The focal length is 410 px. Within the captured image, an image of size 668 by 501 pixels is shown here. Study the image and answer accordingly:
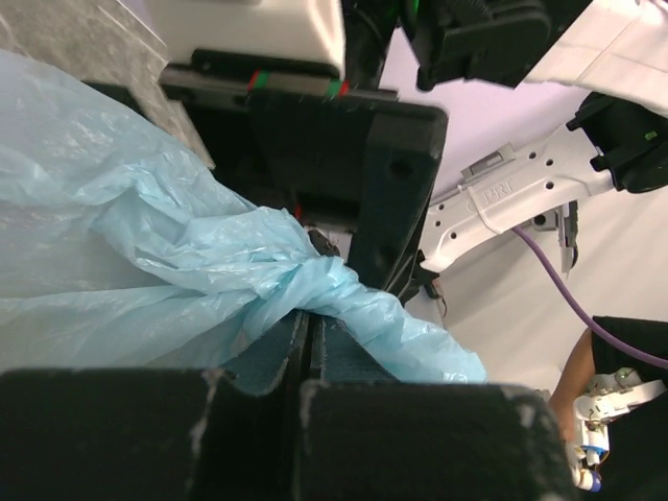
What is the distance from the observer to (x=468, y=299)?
1.364 m

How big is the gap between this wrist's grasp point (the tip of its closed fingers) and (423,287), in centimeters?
83.7

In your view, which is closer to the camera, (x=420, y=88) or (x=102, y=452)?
(x=102, y=452)

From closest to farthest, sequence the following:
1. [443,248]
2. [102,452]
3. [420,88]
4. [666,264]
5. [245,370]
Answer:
1. [102,452]
2. [245,370]
3. [420,88]
4. [443,248]
5. [666,264]

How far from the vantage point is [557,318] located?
4.654 feet

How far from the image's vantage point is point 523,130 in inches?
30.39

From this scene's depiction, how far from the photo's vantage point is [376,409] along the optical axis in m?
0.032

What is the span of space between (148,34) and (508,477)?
1.828 ft

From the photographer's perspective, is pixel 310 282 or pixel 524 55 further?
pixel 524 55

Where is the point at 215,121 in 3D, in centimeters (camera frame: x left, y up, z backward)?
(4.3, 4.8, -14.8)

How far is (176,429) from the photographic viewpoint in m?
0.031

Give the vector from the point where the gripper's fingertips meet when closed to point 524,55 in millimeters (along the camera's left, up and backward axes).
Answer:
(-94, 108, -37)

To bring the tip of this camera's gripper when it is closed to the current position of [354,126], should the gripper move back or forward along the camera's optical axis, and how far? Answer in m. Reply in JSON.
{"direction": "back", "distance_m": 0.029}

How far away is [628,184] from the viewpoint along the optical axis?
13.79 inches

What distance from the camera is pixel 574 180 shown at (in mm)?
375

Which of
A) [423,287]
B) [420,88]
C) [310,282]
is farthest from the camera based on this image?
[423,287]

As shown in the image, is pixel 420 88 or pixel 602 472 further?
pixel 602 472

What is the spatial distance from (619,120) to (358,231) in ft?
1.116

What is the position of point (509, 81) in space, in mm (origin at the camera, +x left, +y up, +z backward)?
(-89, 86, -203)

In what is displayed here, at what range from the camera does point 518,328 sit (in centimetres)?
147.1

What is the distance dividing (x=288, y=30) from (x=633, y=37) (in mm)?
218

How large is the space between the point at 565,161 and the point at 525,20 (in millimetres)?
248

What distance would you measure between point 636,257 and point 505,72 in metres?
1.297

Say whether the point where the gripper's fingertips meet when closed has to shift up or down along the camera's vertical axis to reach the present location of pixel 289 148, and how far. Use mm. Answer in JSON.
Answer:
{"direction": "up", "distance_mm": 53}

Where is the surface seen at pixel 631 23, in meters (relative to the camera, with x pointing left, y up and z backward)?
(-0.160, 0.123, -0.216)

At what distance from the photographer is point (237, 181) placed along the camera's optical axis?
167mm

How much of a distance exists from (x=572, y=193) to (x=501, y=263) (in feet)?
2.964
